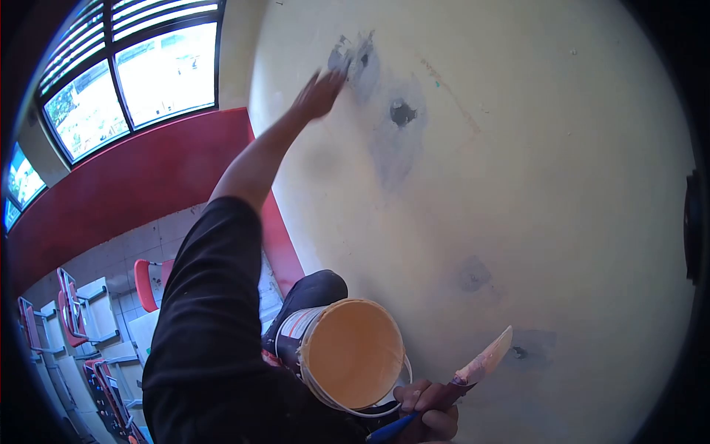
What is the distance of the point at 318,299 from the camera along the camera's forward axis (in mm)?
478

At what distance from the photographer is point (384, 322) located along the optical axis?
37.0cm

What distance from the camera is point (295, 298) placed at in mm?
503

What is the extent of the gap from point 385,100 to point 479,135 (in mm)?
200

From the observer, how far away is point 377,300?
1.997ft

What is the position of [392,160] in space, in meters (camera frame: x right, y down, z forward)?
(0.070, -0.127, 0.414)

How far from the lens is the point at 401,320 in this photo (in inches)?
20.87

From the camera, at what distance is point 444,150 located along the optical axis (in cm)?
31.2

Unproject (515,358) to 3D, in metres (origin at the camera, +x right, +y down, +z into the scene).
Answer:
(0.274, 0.223, 0.266)

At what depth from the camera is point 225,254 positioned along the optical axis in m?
0.190

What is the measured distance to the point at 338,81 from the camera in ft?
1.442

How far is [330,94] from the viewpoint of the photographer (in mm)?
436

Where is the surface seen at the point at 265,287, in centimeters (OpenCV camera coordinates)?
(-84.6, 56.4, 197.4)

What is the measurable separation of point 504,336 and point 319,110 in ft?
1.663

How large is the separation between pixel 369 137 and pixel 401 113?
102mm
